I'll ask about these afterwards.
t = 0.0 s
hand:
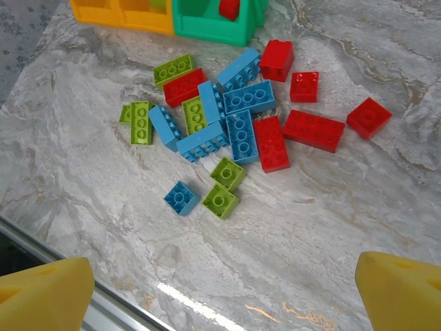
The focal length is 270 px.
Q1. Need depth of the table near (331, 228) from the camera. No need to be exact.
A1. 29 centimetres

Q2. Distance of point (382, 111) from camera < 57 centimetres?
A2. yes

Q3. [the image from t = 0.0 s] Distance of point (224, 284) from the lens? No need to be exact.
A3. 31 centimetres

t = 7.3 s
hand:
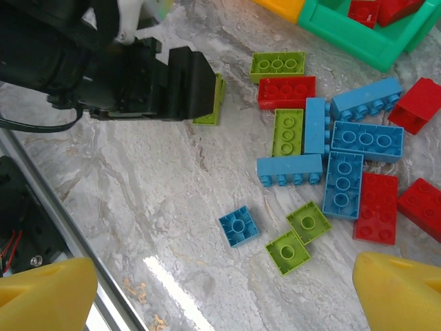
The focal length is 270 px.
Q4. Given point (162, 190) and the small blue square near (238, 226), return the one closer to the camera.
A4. the small blue square near (238, 226)

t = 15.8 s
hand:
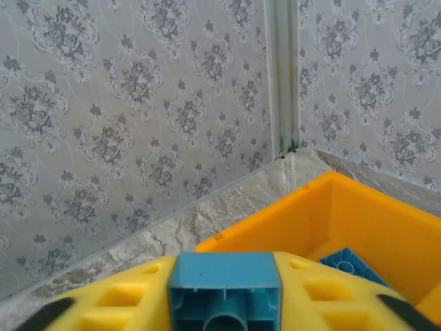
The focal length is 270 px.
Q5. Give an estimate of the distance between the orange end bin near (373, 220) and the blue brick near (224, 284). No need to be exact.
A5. 19 centimetres

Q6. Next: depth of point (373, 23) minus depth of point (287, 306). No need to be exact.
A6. 26 centimetres

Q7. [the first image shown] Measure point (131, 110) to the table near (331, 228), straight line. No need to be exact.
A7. 32 centimetres

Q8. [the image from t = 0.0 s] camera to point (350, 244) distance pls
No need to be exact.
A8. 28 centimetres

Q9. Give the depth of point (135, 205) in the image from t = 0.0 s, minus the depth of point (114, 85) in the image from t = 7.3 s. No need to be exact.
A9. 18 centimetres

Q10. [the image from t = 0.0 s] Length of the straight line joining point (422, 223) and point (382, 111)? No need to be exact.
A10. 12 centimetres

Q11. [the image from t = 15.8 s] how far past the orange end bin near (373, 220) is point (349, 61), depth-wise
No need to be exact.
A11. 15 centimetres

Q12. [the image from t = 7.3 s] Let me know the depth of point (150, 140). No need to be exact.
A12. 36 centimetres

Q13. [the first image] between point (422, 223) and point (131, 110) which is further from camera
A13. point (131, 110)

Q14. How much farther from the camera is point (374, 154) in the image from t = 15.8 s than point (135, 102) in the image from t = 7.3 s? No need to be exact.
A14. 17 centimetres

